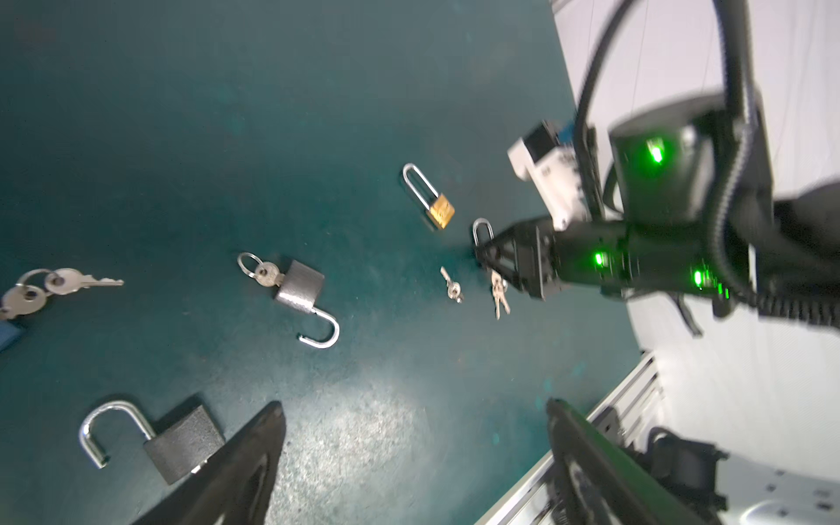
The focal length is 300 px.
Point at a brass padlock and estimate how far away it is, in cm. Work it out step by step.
Location: (441, 210)
Endpoints: (404, 165), (448, 222)
Apparent size = sqrt((448 - 404)^2 + (222 - 165)^2) = 72 px
Actual size ≈ 7.6 cm
Distance = focal length * actual size / apparent size = 300 * 7.6 / 72 = 31.7 cm
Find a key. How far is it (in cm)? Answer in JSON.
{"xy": [65, 279], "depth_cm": 16.6}
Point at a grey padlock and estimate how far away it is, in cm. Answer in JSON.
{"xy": [179, 451], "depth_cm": 17.4}
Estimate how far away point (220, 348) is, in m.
0.203
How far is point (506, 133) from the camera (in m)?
0.443
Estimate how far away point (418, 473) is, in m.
0.270
